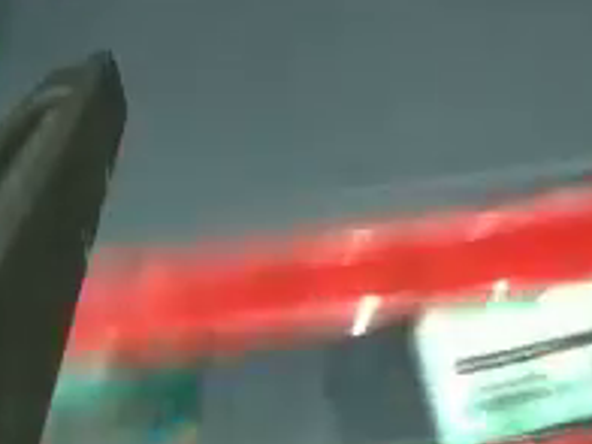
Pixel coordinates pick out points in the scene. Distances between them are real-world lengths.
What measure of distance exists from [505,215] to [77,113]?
0.26 metres

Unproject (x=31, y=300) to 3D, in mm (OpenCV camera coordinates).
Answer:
(-26, 8, 107)

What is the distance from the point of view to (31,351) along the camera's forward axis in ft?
0.35

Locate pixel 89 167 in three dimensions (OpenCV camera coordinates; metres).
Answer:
(-0.025, -0.007, 0.126)

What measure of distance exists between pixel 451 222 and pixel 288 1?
0.420 feet

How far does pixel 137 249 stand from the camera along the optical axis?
1.262 feet

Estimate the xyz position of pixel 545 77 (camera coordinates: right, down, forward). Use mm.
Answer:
(98, -57, 377)

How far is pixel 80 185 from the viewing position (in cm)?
12.2

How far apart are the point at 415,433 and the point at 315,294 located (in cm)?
41.8

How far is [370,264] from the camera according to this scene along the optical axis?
0.37 m

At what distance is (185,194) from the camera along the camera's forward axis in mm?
390

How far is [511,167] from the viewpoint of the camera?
36.2 cm

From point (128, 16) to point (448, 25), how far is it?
141mm

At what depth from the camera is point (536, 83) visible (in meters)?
0.38

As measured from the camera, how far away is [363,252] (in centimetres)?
36.9

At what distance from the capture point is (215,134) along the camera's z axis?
1.316ft
